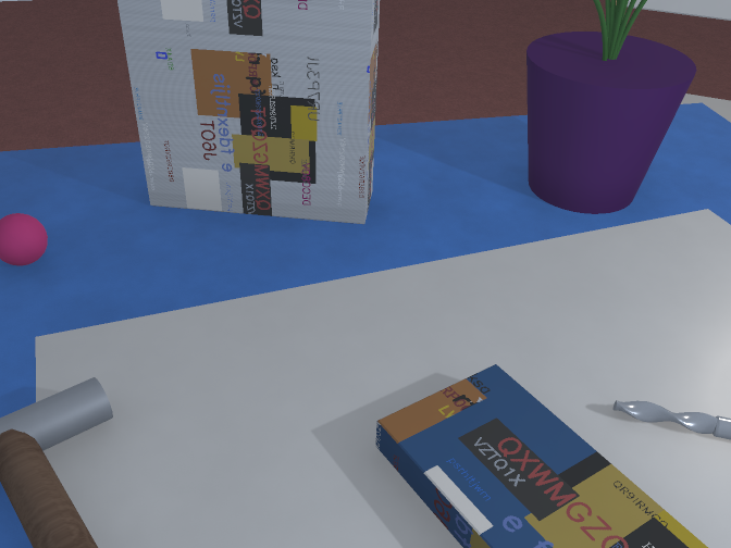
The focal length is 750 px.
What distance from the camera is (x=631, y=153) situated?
61.4 cm

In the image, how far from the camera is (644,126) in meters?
0.596

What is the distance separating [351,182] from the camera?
0.609m

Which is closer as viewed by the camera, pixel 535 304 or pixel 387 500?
pixel 387 500

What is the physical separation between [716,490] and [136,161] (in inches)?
21.99

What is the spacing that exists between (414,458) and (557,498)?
0.075 m

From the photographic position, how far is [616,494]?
0.385 meters

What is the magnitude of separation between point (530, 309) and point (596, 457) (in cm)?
15.8

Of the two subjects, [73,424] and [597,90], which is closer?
[73,424]

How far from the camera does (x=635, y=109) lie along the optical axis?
582 millimetres

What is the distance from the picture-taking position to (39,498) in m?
0.368

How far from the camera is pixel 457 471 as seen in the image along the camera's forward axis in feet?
1.291

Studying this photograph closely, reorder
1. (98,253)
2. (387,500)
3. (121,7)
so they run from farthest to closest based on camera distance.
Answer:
(98,253) > (121,7) > (387,500)

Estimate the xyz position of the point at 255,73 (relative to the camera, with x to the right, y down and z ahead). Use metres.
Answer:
(-0.084, -0.152, 0.565)

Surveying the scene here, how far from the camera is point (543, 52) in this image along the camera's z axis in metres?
0.630

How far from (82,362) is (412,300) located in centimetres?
23.2

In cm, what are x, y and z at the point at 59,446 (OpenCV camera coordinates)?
(-17.7, 9.9, 42.8)

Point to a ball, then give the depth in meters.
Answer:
(19, 239), 0.545 meters

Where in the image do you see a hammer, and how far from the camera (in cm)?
(14, 464), 38.5 cm
